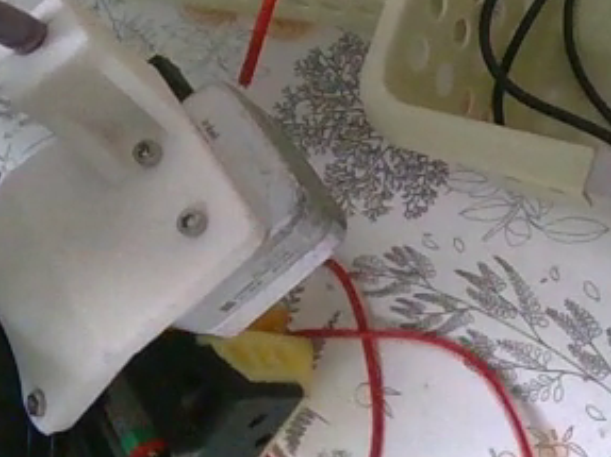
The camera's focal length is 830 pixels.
Point (250,202) appears at a camera distance of 6.4 inches.
Relative to the camera, point (22,370) sits at a depth of 7.1 inches.
In the real scene, point (294,103) and point (586,362) are separated by 5.9 inches, point to point.
Point (207,107) lies at roughly 6.7 inches from the camera.
The estimated depth of point (126,30) from the camera is 15.0 inches.
Looking through the camera, point (586,362) is about 9.5 inches away.
Point (111,215) appears at a camera distance of 6.6 inches.
Point (294,103) is at a depth of 12.7 inches.
